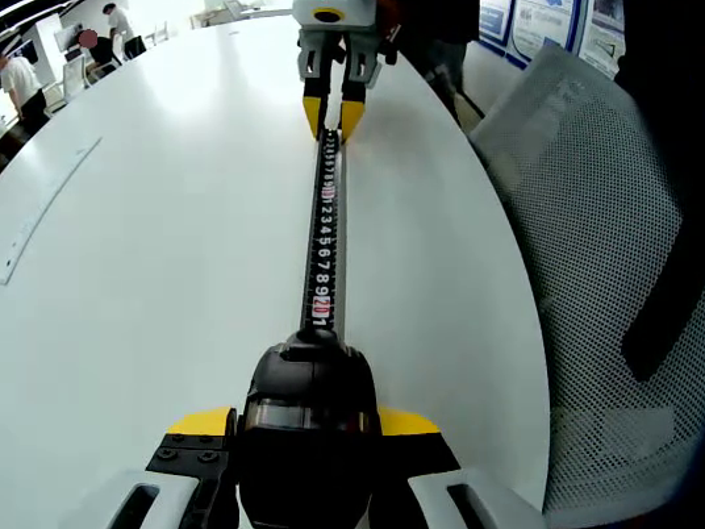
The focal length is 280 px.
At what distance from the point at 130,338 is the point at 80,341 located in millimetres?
59

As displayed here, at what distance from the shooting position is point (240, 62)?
482 millimetres

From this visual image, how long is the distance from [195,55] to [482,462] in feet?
3.407

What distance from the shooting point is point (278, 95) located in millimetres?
358

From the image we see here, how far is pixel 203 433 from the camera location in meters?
0.069

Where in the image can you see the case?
(305, 423)

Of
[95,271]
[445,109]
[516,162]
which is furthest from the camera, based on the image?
[445,109]

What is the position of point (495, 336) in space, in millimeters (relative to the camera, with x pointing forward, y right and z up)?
(181, 106, -51)

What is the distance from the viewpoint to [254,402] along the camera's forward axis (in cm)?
7.6

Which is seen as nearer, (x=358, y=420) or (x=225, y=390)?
(x=358, y=420)

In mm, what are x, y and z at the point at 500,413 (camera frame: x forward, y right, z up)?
(150, 104, -98)

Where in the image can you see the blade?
(324, 236)

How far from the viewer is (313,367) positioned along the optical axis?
0.086 metres

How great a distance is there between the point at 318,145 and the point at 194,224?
0.144m

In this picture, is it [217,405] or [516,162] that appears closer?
[217,405]

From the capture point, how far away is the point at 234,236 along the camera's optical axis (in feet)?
0.675

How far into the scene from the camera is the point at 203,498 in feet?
0.133

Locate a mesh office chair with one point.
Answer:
[608,324]

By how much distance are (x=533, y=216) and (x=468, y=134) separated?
0.160 metres

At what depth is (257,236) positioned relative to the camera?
20.7cm
